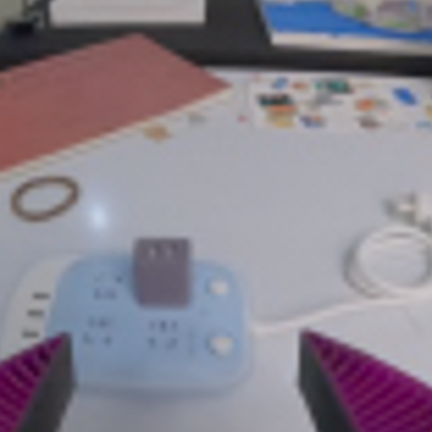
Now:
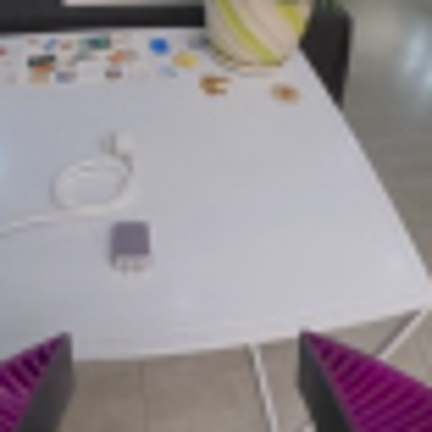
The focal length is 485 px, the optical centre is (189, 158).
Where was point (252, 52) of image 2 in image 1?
out of view
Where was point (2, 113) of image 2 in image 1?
[243, 159]
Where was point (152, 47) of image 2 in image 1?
[397, 96]
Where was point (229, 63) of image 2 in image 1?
out of view
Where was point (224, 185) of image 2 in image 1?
out of view
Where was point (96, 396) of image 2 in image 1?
out of view
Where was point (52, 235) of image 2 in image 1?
[361, 329]
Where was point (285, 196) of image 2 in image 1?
out of view
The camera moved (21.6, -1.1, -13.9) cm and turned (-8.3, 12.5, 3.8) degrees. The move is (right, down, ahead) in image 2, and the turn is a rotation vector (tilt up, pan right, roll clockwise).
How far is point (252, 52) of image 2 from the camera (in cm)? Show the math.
In image 1: out of view, so can't triangulate
Estimated depth ≈ 76.6 cm
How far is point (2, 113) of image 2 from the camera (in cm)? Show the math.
In image 1: (243, 159)
Lens distortion: too large to triangulate
Estimated depth ≈ 68.1 cm
